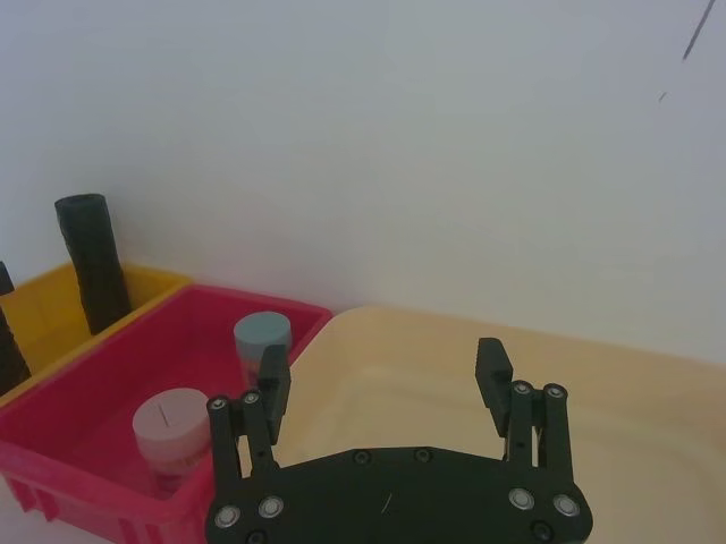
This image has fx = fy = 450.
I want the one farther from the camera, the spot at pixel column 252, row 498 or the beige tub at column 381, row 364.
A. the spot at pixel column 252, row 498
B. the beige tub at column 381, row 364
B. the beige tub at column 381, row 364

